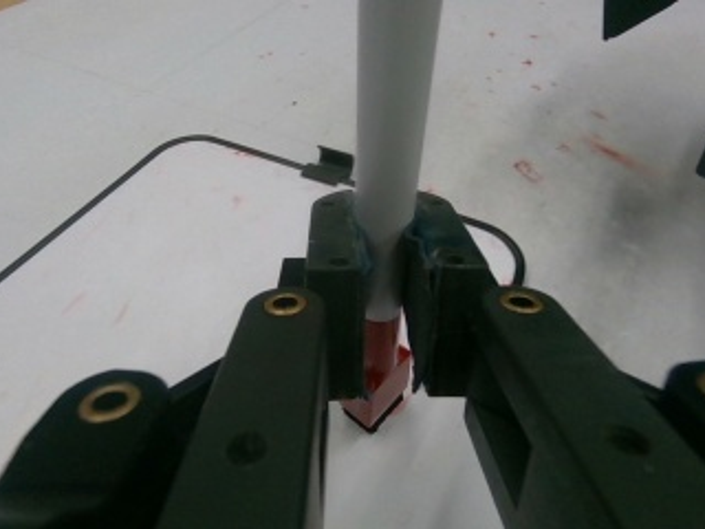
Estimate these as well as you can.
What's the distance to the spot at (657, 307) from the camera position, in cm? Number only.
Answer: 16.2
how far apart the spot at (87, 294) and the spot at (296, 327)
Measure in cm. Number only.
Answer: 11.7
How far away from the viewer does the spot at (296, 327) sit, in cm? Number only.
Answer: 7.0
